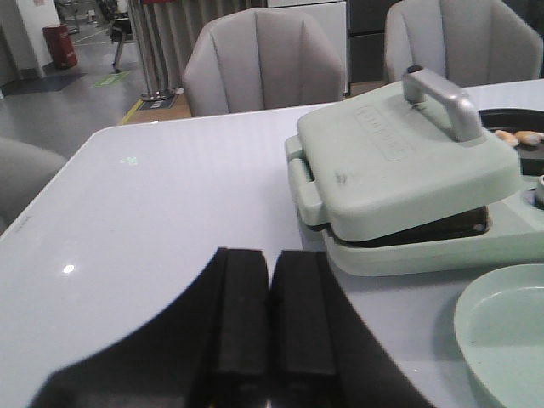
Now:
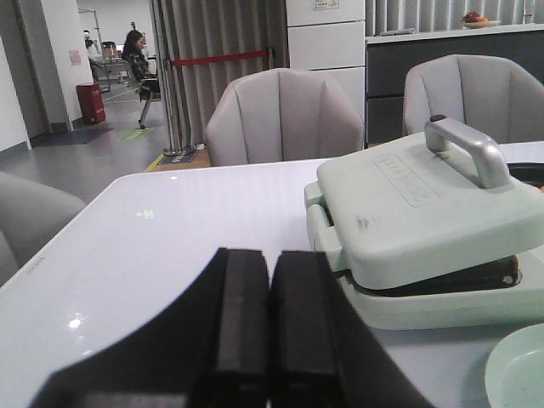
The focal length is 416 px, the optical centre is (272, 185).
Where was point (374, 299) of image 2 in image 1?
[352, 250]
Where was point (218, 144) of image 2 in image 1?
[196, 91]
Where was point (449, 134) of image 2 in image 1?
[425, 87]
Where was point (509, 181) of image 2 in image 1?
[481, 134]
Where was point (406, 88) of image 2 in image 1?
[387, 28]
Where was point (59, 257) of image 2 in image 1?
[44, 217]
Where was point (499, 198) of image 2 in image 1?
[471, 151]
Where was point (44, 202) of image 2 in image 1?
[23, 161]
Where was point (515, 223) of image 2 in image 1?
[485, 175]
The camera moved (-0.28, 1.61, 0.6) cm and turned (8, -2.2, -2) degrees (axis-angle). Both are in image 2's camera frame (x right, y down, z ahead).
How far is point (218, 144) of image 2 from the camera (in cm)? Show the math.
In image 1: (196, 91)
Lens distortion: small
With the camera's turn undone = (196, 91) rotated by (-8, 2.2, 2) degrees = (216, 149)
Shift in y = 149 - 144 = 5 px, too small to triangulate
Depth by eye ≈ 127.0 cm
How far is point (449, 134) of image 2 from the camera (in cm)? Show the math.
In image 1: (425, 87)
Lens distortion: small
With the camera's turn undone = (425, 87) rotated by (-8, 2.2, 2) degrees = (442, 151)
Shift in y = 151 - 134 = 17 px
Pixels from centre = 151 - 185 = -34 px
Depth = (focal length · move down - pixels from centre · move ahead) / shift = (416 · 1.61 - (-34) · 0.6) / 17 = (669.76 - (-20.4)) / 17 = 690.16 / 17 = 40.6 cm
